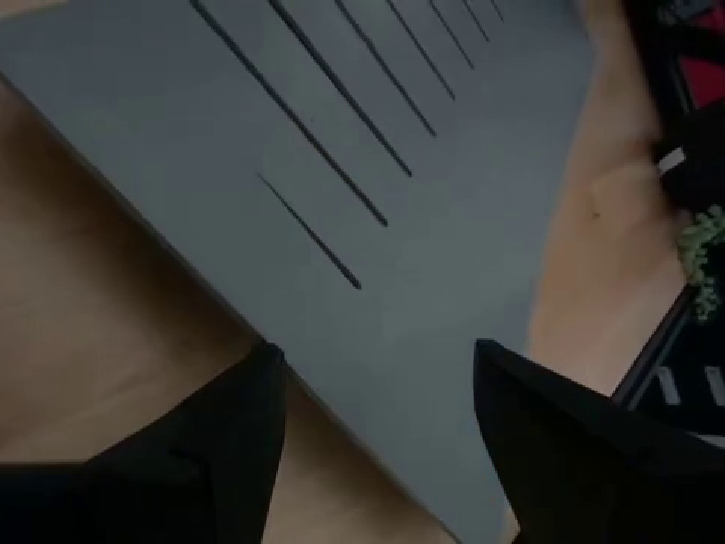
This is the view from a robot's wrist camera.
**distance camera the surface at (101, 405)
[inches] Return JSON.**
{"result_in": 4.6}

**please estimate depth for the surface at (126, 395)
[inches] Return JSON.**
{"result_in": 4.8}

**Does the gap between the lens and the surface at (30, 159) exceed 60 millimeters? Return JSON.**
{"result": true}

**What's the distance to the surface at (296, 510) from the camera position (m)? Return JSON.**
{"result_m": 0.154}

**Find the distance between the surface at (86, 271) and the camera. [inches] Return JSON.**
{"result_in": 4.9}

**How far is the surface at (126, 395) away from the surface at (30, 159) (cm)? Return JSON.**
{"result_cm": 6.5}

